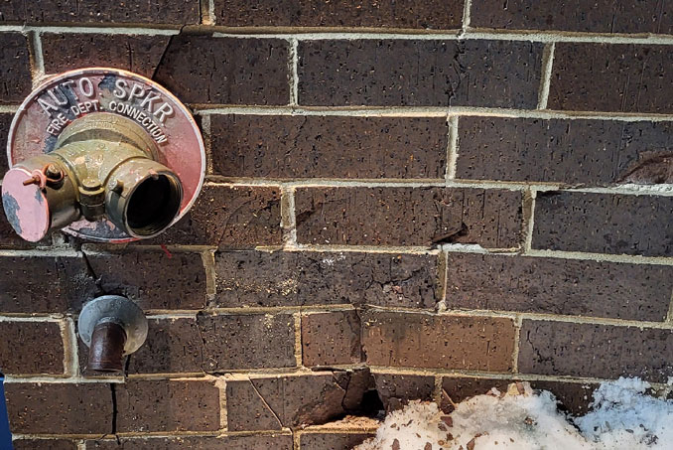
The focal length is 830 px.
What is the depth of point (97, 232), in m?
1.003
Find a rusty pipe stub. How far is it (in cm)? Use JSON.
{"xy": [111, 331], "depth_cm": 101.3}
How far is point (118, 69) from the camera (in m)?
0.972
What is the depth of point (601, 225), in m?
1.015
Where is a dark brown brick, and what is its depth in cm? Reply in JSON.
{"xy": [419, 74], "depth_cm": 98.2}
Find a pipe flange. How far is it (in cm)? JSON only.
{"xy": [122, 103], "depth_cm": 97.2}
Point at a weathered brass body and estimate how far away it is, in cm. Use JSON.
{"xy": [107, 176], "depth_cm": 89.3}
